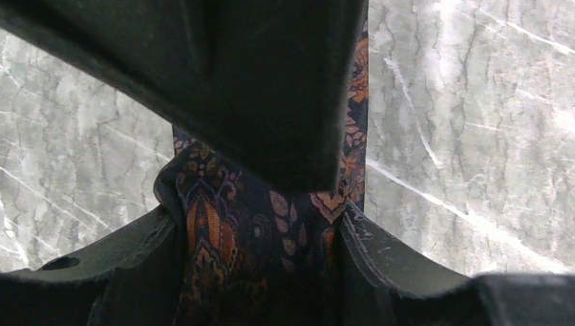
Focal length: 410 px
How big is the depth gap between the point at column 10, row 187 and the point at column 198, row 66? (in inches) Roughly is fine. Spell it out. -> Four inches
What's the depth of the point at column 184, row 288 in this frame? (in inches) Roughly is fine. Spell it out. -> Four inches
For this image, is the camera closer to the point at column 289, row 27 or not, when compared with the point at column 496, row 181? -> Yes
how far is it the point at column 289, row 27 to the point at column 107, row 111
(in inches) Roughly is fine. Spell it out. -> Five inches
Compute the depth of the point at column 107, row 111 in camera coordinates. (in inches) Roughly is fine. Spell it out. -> Six inches
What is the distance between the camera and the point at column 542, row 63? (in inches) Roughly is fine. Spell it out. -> Six inches
